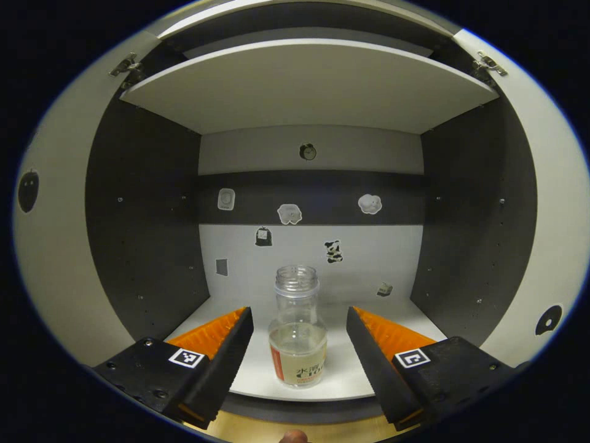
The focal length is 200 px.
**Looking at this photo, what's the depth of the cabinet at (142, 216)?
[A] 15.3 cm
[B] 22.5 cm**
[B] 22.5 cm

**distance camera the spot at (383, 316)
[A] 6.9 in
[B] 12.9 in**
[B] 12.9 in

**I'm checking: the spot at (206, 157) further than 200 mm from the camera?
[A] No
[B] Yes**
[B] Yes

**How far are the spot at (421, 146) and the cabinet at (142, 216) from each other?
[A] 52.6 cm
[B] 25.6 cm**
[A] 52.6 cm

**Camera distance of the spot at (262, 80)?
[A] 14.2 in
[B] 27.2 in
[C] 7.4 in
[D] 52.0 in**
[C] 7.4 in

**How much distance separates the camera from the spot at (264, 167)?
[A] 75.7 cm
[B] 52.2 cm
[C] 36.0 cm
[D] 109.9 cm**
[C] 36.0 cm

